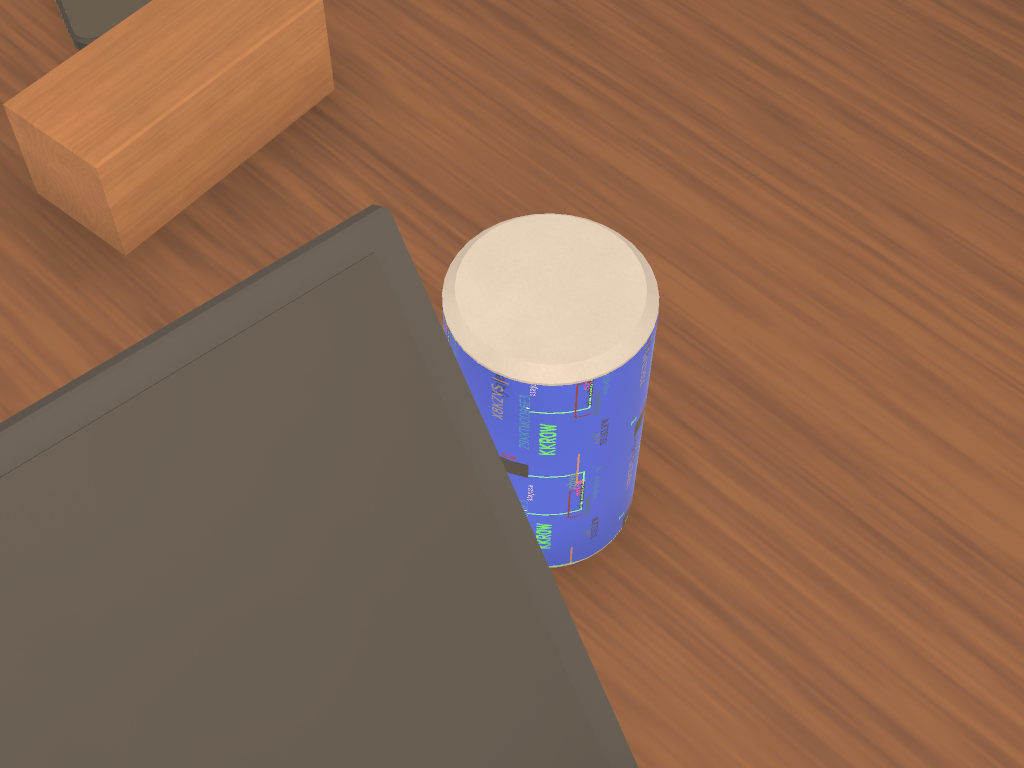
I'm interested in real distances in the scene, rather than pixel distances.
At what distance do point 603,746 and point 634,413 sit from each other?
0.10 meters

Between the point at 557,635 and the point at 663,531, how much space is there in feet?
0.34

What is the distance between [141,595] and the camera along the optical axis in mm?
360

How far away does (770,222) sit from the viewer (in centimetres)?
61.2

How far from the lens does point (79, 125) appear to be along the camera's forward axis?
1.866 ft

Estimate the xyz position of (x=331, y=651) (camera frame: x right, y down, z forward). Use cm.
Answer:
(-4.9, 7.3, 39.2)

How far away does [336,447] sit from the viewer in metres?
0.38

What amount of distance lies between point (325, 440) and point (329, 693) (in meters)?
0.07

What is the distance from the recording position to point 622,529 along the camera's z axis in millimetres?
527

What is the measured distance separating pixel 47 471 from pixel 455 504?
11.4 cm

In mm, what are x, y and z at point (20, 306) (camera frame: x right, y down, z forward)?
(-199, -31, 585)

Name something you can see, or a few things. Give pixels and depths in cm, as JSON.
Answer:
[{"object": "block", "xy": [168, 108], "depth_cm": 57.4}]

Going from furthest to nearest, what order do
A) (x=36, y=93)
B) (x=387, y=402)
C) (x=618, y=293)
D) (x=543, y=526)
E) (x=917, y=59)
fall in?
(x=917, y=59) → (x=36, y=93) → (x=543, y=526) → (x=618, y=293) → (x=387, y=402)

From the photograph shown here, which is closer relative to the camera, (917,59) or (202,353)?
(202,353)

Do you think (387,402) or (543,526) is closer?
(387,402)

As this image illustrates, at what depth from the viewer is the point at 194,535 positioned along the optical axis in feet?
1.19

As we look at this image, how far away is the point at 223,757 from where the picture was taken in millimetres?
381

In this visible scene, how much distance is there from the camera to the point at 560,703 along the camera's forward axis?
0.44 meters
